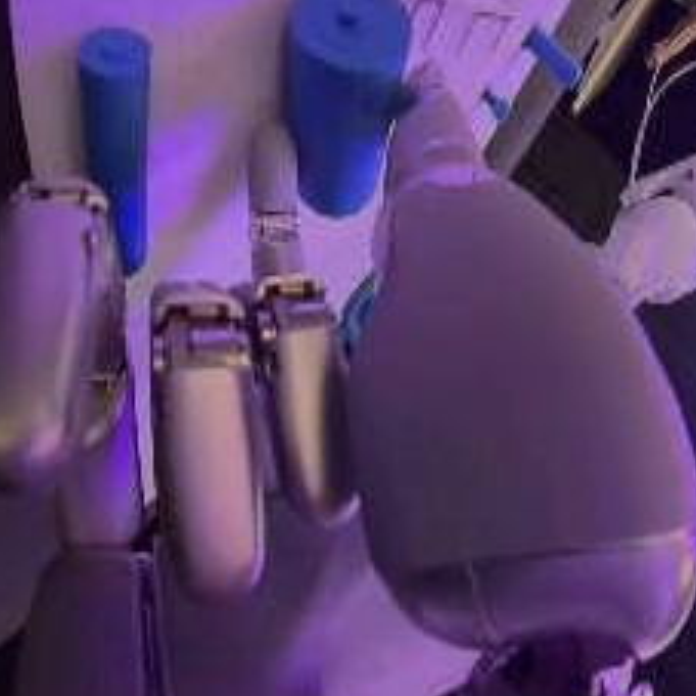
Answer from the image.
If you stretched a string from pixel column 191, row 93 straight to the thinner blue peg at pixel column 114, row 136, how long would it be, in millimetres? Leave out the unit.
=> 32
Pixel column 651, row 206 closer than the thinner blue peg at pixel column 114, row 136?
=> no
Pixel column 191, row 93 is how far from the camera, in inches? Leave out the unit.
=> 3.6
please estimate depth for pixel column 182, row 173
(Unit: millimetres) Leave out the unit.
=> 109
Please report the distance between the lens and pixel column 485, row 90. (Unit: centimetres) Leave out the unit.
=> 23.5
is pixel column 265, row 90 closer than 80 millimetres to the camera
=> no
